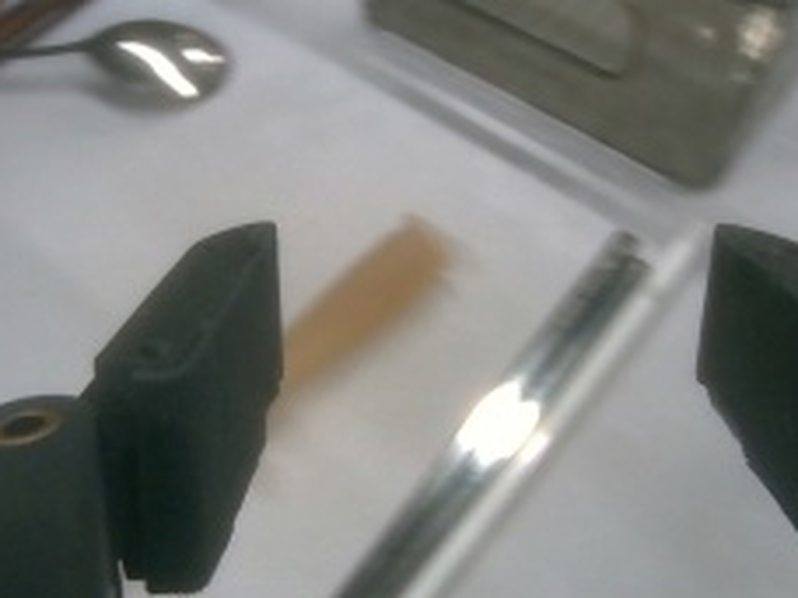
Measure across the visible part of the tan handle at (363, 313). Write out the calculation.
Actual span ~ 1.9 cm
Endpoints: (337, 283), (381, 333)
Span in the image = sqrt((381 - 337)**2 + (333 - 283)**2) = 67 px
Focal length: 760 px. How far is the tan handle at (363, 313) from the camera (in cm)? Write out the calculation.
Depth = focal length * actual span / span in the image = 760 * 1.9 / 67 = 21.6 cm
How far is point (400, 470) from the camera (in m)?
0.198
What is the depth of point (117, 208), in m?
0.253
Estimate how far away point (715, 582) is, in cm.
17.9
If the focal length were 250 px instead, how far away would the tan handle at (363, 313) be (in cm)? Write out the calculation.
Depth = focal length * actual span / span in the image = 250 * 1.9 / 67 = 7.1 cm
